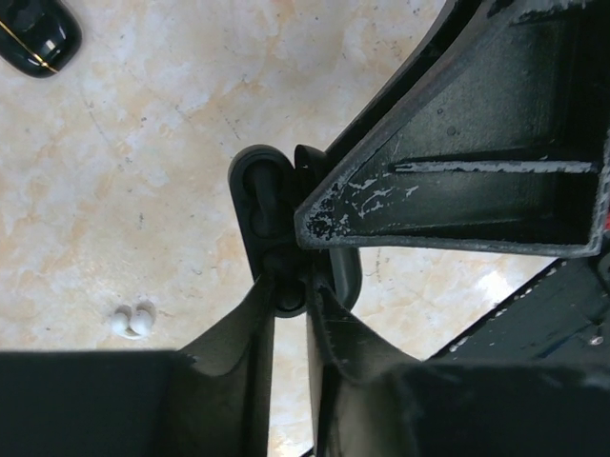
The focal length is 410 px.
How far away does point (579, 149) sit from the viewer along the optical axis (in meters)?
0.104

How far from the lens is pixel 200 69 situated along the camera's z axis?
0.842 ft

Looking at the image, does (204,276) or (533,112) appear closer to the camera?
(533,112)

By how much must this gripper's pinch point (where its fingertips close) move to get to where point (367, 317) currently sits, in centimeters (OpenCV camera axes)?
(5.3, 5.0, 17.2)

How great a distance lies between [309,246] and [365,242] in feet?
0.057

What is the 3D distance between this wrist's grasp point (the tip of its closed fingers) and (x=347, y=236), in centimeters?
3.4

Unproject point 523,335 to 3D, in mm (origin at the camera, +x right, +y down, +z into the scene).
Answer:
(181, 89, 345)

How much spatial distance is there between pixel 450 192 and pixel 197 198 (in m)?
0.194

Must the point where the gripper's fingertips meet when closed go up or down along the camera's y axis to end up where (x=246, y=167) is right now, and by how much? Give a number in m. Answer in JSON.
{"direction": "up", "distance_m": 0.040}

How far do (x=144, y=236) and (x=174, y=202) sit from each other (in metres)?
0.032

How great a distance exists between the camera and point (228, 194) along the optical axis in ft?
0.916

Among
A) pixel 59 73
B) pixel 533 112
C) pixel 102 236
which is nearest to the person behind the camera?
pixel 533 112

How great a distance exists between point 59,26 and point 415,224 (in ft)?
0.735

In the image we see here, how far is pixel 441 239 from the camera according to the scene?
119 mm

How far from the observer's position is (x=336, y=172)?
0.389 ft

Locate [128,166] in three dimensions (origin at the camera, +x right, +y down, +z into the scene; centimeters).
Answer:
(-11.5, -4.1, 26.3)

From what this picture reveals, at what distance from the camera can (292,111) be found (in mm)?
273

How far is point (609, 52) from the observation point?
0.091 meters

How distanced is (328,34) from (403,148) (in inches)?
7.20

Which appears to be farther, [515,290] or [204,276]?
[515,290]

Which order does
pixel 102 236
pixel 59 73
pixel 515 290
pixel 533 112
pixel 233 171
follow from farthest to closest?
pixel 515 290, pixel 102 236, pixel 59 73, pixel 233 171, pixel 533 112

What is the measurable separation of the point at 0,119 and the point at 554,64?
28.7 cm

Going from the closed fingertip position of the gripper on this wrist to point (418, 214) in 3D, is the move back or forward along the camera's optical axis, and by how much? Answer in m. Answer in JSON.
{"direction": "back", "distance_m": 0.027}

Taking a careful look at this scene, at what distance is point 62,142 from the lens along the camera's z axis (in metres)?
0.253

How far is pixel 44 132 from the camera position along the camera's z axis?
250 millimetres

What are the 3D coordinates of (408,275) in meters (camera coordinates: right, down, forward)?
(0.079, 0.036, 0.318)

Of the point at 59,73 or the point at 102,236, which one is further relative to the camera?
the point at 102,236
